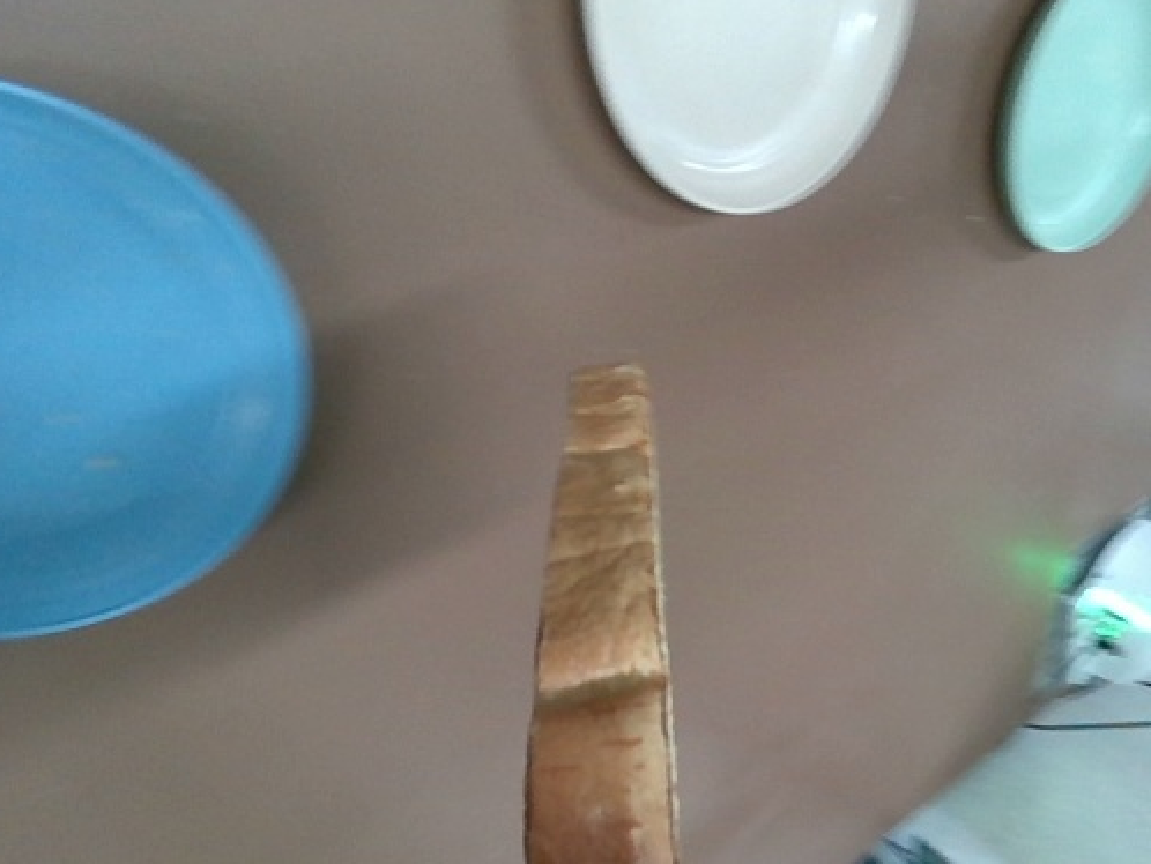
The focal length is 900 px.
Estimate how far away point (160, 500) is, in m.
0.374
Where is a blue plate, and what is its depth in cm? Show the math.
Location: (123, 366)
Edges: (120, 125), (120, 613)
Apparent span = 613 - 125 = 488 px
True span ~ 18.9 cm
Depth = focal length * true span / apparent span = 900 * 18.9 / 488 = 34.9 cm
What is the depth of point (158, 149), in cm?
31.2
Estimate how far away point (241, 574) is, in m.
0.419
